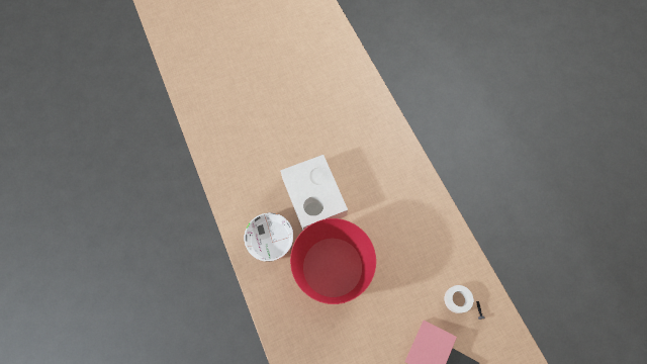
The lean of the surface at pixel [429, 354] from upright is 79 deg.
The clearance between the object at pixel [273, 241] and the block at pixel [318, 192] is 2 cm.
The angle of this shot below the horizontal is 69 deg.
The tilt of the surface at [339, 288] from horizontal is 0 deg.
